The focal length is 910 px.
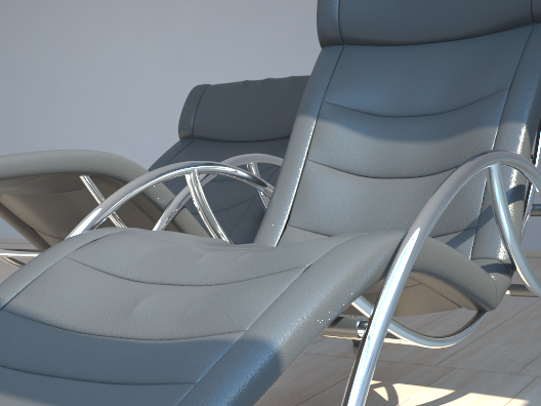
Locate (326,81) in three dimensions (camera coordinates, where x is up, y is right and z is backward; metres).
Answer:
(0.35, 0.16, -2.63)

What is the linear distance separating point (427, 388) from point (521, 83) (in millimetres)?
867

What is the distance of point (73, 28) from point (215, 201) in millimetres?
3662

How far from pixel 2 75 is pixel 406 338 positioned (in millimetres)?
5888

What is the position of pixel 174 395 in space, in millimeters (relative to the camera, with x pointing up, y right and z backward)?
(-257, -128, -1201)

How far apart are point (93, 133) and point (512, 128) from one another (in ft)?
15.3

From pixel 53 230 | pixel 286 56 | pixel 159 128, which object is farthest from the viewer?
pixel 159 128

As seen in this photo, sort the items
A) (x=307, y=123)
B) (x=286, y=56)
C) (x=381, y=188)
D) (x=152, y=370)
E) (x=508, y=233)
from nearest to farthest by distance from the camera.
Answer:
1. (x=152, y=370)
2. (x=508, y=233)
3. (x=381, y=188)
4. (x=307, y=123)
5. (x=286, y=56)

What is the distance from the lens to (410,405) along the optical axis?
7.78ft

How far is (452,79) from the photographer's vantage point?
8.05 ft

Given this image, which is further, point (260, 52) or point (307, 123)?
point (260, 52)

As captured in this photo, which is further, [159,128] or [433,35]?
[159,128]

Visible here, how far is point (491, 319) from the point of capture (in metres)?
3.39

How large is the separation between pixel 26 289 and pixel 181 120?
217cm

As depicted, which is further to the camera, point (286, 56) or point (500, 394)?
point (286, 56)

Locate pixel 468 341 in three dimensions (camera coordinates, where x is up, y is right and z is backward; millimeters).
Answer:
(-468, 667, -3049)

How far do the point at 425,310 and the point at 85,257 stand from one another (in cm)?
78

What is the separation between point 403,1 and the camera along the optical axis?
8.57 feet

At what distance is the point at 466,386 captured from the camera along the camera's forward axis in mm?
2528

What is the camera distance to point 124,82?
20.6ft

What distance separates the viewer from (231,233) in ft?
9.85

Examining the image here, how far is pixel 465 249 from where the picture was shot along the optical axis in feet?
6.87

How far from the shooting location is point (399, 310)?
203 cm
